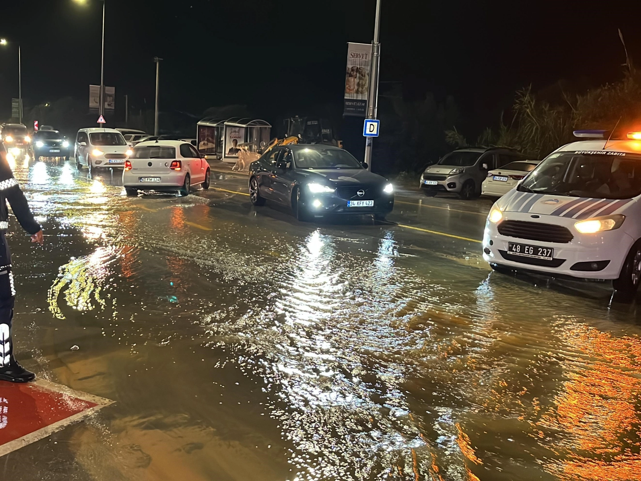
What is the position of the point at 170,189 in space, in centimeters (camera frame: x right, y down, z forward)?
(-406, -136, 1789)

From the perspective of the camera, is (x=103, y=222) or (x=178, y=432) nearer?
(x=178, y=432)

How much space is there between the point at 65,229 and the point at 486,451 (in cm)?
943

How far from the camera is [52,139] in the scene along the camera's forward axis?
112ft

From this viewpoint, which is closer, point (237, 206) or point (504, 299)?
point (504, 299)

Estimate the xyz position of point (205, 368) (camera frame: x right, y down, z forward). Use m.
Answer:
(-0.92, 1.02, 5.28)

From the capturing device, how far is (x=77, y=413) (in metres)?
4.39

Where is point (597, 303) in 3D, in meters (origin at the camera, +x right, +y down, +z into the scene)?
(3.26, 0.74, 7.91)

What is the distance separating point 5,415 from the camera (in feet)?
14.1

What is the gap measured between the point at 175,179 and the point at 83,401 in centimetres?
1358

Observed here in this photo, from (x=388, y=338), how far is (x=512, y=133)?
24.3 meters

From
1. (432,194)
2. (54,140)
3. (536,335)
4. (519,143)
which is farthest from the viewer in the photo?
(54,140)

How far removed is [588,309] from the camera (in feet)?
24.9

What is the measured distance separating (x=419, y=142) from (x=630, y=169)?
25.7 meters

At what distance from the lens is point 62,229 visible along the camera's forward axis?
11653 mm

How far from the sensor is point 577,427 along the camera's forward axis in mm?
4497

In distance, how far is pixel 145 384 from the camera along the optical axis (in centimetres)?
494

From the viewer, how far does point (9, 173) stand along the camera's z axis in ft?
16.0

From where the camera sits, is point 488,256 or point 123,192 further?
point 123,192

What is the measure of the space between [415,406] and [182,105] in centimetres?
7226

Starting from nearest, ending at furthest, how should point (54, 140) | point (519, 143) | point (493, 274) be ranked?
point (493, 274), point (519, 143), point (54, 140)

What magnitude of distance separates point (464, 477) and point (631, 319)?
14.1 feet

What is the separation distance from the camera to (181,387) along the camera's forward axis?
16.1ft
